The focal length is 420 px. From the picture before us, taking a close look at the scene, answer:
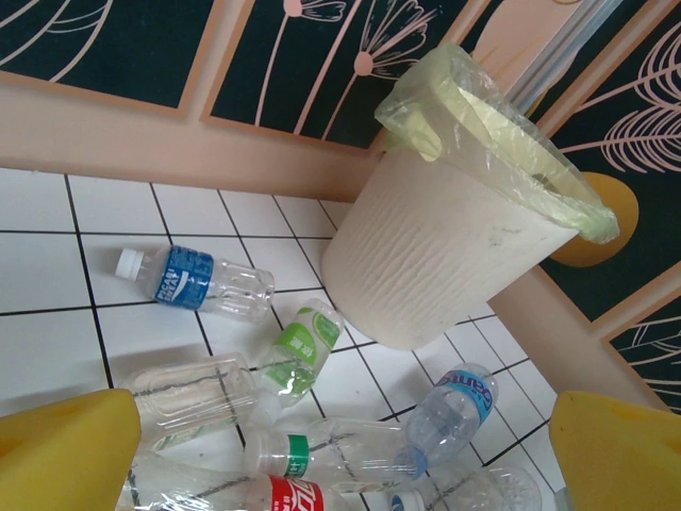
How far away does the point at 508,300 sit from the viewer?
880 mm

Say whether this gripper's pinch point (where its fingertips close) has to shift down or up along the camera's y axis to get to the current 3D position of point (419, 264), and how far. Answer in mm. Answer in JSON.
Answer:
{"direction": "up", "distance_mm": 26}

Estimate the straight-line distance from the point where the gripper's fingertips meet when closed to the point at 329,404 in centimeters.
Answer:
40.8

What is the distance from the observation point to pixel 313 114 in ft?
2.089

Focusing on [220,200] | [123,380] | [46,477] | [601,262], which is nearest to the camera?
[46,477]

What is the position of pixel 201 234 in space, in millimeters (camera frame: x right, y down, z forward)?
(-181, -31, 558)

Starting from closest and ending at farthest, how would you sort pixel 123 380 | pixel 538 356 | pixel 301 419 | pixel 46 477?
pixel 46 477
pixel 123 380
pixel 301 419
pixel 538 356

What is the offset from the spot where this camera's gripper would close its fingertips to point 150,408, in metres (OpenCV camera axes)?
(-0.168, 0.099, 0.277)

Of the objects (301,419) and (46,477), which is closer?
(46,477)

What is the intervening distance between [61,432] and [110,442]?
16 millimetres

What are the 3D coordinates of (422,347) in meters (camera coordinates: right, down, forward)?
(0.128, 0.136, 0.640)

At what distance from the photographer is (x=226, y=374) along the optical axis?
43.2 cm

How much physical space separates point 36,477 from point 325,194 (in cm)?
74.6

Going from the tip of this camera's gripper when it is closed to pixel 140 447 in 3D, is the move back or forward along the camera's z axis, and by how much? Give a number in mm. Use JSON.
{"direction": "forward", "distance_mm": 254}

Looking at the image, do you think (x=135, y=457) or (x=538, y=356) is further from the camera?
(x=538, y=356)

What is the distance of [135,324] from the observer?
0.422m

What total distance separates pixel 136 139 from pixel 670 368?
2.887 feet

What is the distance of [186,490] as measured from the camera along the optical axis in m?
0.345

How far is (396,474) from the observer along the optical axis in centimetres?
45.9

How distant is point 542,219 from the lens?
0.425 meters

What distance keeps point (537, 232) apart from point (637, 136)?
0.443 m

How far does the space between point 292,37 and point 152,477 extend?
49.9cm

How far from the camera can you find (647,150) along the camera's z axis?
700 mm

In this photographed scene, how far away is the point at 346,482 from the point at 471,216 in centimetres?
30.1

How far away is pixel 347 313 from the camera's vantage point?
59.0 cm

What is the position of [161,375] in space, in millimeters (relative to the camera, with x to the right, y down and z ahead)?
(-167, 111, 395)

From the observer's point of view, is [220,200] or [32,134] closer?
[32,134]
